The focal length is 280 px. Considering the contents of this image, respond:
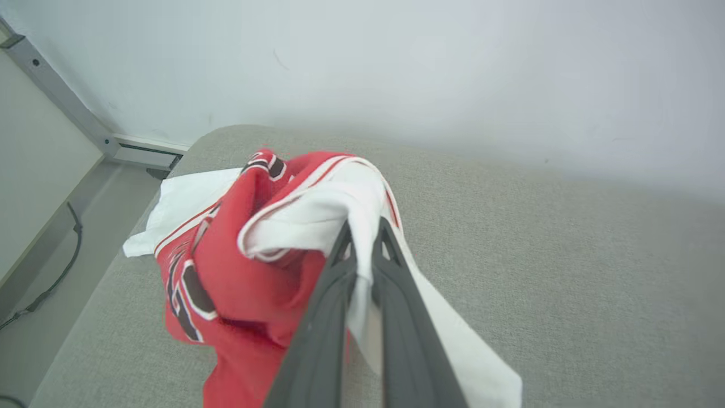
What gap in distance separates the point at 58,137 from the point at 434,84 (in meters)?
0.740

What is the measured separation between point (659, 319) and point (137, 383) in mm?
486

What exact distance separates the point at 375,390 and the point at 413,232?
0.147 meters

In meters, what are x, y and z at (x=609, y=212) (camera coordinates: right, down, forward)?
(0.304, 0.020, 0.331)

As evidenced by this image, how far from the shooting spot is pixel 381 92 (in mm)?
454

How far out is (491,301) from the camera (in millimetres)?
260

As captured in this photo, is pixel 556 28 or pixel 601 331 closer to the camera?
pixel 601 331

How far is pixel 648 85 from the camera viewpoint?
363 millimetres

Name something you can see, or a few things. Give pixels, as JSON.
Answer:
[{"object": "garment", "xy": [243, 272]}]

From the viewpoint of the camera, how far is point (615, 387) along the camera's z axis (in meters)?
0.224

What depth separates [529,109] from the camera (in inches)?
17.27

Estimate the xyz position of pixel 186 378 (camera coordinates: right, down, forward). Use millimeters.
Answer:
(-148, 154, 227)

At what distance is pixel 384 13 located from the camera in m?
0.346

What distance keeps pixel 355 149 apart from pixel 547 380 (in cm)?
30.2

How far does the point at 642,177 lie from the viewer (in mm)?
487

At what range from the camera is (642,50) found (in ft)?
1.091

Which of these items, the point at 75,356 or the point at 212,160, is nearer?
the point at 75,356
